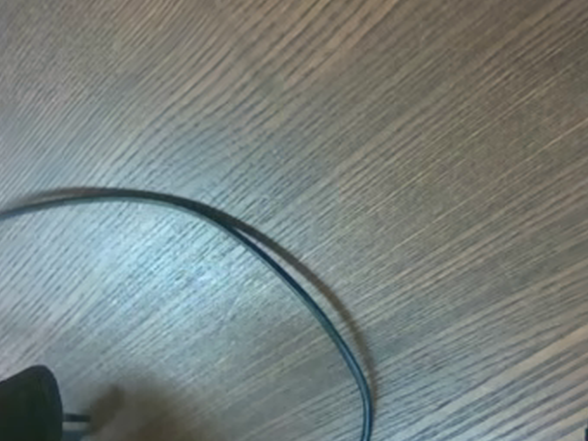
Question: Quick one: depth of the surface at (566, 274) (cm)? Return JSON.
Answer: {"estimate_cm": 17.9}

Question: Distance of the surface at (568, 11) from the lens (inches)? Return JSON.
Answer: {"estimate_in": 6.2}

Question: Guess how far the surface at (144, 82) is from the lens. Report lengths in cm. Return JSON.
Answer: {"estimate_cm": 21.5}

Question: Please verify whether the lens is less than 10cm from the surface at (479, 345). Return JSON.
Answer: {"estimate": false}

